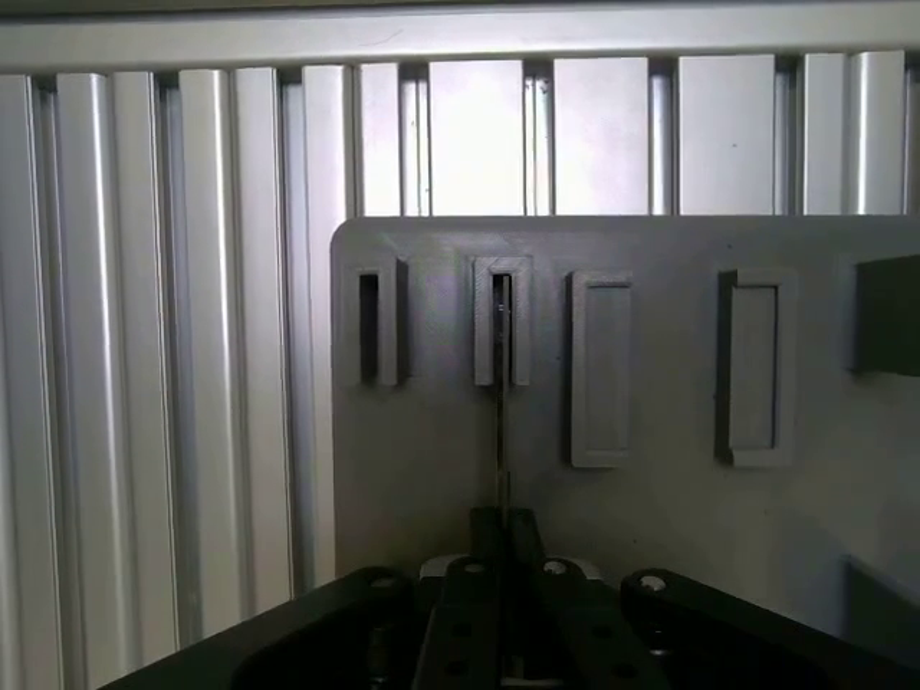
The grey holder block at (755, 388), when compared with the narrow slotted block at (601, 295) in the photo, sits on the right.
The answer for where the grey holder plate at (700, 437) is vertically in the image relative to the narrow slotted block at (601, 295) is down.
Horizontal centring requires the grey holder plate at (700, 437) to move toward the left.
